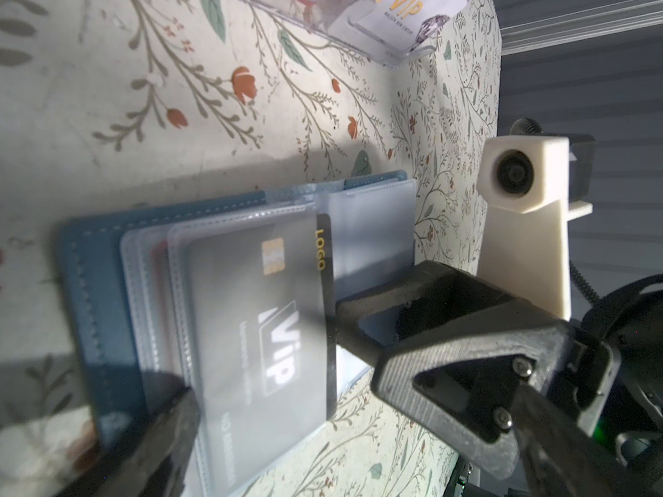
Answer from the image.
Approach-axis distance from fingertips to the black VIP credit card at (253, 268), please. Use cm. roughly 2.7 cm
Compute the distance along the gripper's forward axis from the finger tips to the blue cover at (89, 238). Use cm. roughly 0.7 cm
Which way is the black VIP credit card at (253, 268), left or right of the gripper jaws? left
How should I move — left/right, up/down — so the gripper aims at the blue cover (cm)? left: 6.3 cm, up: 5.0 cm
In its own camera frame, must the tool tip rise or drop to point straight at the black VIP credit card at (253, 268)? up
